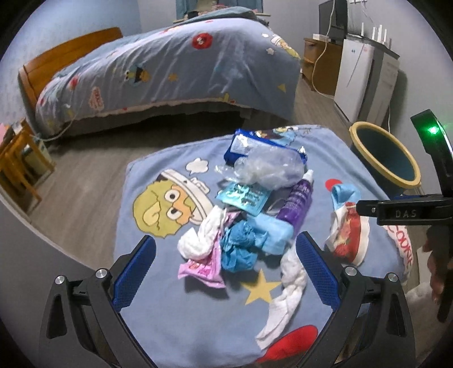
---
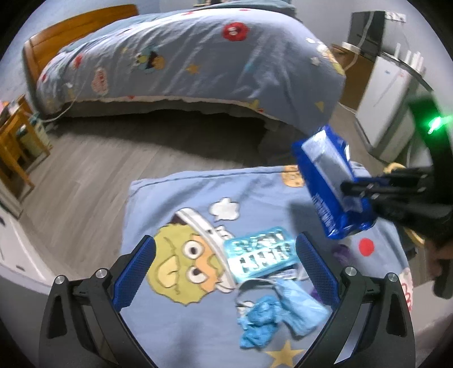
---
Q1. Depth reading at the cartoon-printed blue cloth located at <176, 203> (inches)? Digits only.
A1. 10.7

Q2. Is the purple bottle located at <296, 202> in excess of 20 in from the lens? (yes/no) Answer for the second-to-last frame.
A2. No

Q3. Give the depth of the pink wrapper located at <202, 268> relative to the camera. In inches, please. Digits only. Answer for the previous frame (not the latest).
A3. 7.8

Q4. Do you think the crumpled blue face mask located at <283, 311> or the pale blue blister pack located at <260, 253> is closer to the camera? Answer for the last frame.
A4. crumpled blue face mask

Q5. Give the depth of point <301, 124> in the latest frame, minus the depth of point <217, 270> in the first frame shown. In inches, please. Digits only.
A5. 12.2

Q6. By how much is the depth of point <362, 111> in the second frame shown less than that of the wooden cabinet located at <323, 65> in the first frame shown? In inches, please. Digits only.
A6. 8.0

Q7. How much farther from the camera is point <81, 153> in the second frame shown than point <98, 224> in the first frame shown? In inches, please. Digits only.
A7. 6.1

